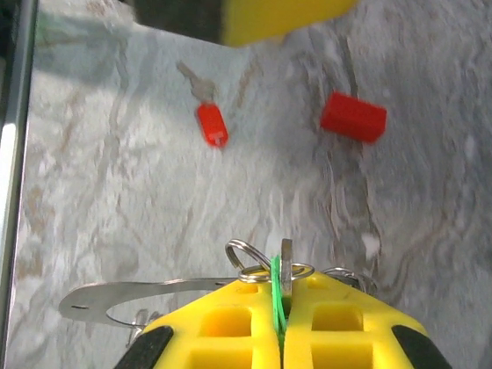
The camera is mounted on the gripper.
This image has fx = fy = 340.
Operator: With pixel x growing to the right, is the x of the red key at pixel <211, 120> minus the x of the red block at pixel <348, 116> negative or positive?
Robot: negative
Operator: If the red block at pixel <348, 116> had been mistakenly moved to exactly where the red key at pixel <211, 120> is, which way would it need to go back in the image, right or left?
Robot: right
